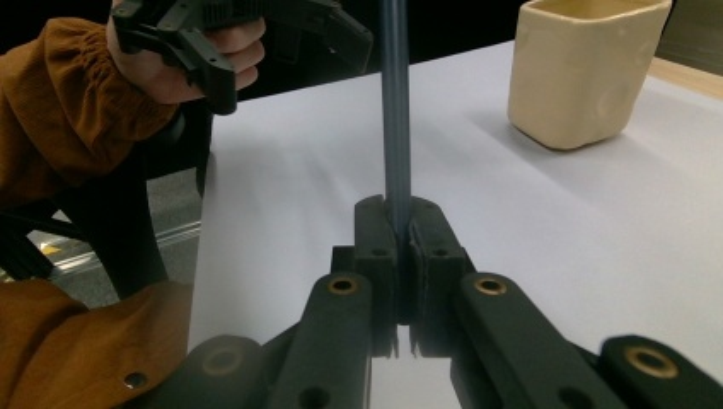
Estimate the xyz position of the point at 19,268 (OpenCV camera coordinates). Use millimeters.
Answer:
(-1189, 226, 1284)

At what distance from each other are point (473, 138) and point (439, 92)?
0.396 feet

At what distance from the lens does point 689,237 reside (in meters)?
0.236

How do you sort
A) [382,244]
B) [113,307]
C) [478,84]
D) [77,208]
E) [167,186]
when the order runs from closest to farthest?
[382,244], [113,307], [77,208], [478,84], [167,186]

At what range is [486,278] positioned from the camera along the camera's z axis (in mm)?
73

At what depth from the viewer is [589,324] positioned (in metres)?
0.200

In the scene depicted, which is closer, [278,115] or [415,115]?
[415,115]

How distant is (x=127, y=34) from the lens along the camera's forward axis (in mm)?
191

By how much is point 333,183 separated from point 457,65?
299mm

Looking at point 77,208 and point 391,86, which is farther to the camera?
point 77,208

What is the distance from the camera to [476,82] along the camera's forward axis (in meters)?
0.465

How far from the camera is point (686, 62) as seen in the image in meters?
1.278

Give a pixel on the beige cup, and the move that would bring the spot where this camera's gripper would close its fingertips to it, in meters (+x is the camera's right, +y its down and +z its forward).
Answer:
(585, 70), offset (0.159, -0.106, 0.162)

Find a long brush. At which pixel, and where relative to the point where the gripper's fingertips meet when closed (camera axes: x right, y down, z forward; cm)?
(393, 103), offset (-0.1, -3.0, -2.6)

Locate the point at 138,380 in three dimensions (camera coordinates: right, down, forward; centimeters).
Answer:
(-16.1, 12.9, 26.7)

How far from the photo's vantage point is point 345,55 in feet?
0.815

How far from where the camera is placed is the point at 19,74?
0.290 meters

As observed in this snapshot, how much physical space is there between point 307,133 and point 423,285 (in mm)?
363

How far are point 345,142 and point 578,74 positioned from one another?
21.8 centimetres
